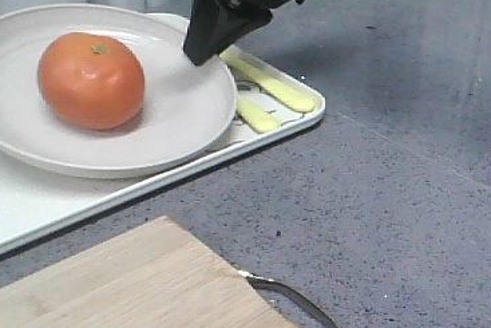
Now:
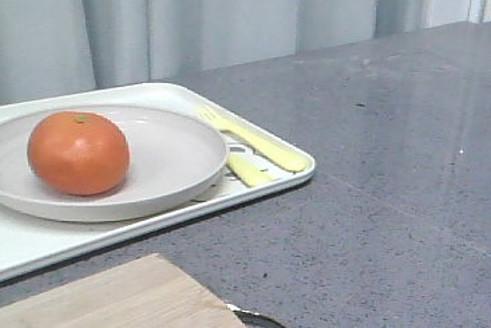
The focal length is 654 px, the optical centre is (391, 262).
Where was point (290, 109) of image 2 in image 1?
[297, 36]
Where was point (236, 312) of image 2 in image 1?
[249, 279]
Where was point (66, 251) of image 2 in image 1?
[74, 214]
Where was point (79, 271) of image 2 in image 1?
[87, 236]
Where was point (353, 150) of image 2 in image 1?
[365, 83]
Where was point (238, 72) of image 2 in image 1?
out of view
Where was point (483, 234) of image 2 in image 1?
out of view
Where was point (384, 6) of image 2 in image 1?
out of view
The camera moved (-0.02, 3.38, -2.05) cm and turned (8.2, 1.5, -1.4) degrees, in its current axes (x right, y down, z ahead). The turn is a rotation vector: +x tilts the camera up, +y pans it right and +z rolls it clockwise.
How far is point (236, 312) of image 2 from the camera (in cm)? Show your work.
Same point in image 1: (249, 279)
Lens distortion: small
With the camera's turn undone = (249, 279) rotated by (-8.2, -1.5, 1.4) degrees = (227, 370)
Disparity in y = 370 - 312 = 58 px
Pixels from centre = 370 - 262 = 108 px
Depth = (focal length × move down - pixels from centre × move ahead) / disparity = (654 × 3.38 - 108 × (-2.05)) / 58 = (2210.52 - (-221.4)) / 58 = 2431.92 / 58 = 41.9 cm
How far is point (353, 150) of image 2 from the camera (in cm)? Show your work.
Same point in image 1: (365, 83)
Lens distortion: small
With the camera's turn undone = (365, 83) rotated by (-8.2, -1.5, 1.4) degrees = (352, 180)
Disparity in y = 180 - 150 = 30 px
Pixels from centre = 180 - 262 = -82 px
Depth = (focal length × move down - pixels from centre × move ahead) / disparity = (654 × 3.38 - (-82) × (-2.05)) / 30 = (2210.52 - 168.1) / 30 = 2042.42 / 30 = 68.1 cm
